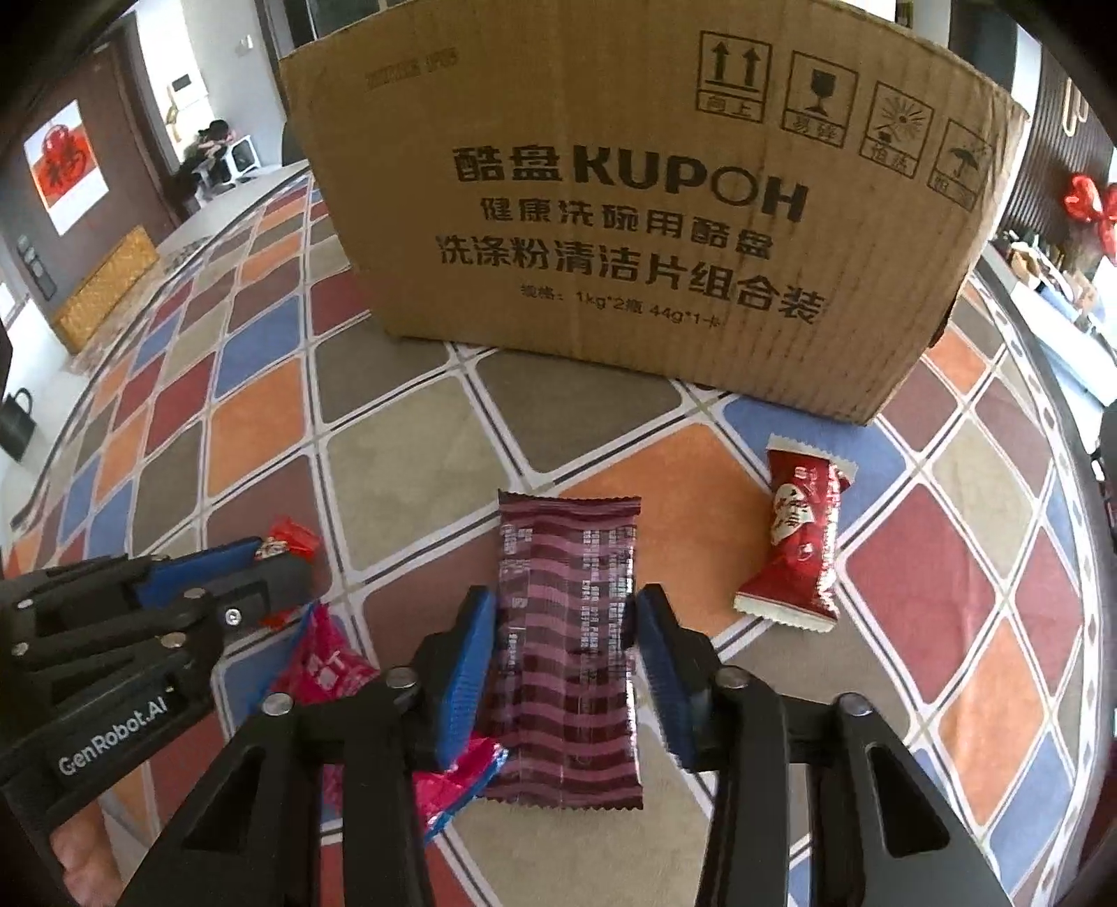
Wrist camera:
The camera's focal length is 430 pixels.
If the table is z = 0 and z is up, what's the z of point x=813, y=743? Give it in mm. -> roughly 51 mm
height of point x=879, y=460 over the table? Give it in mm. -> roughly 0 mm
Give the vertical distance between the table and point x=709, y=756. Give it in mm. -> roughly 51 mm
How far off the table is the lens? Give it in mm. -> roughly 131 mm
